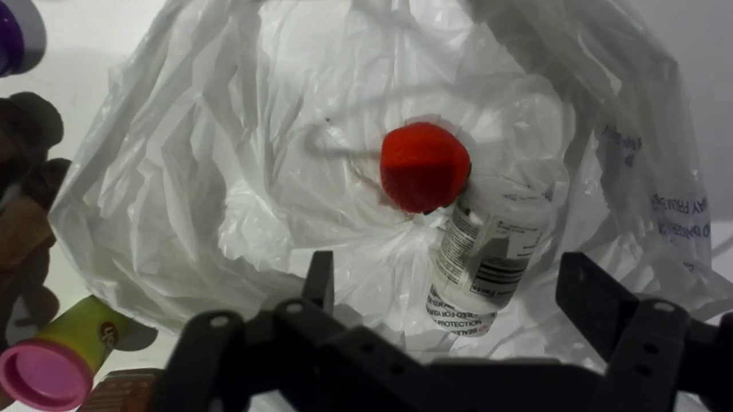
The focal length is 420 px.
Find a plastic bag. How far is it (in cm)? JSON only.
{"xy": [188, 194], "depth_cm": 22.1}
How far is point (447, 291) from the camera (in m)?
0.228
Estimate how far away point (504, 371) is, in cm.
9.3
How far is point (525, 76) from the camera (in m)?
0.215
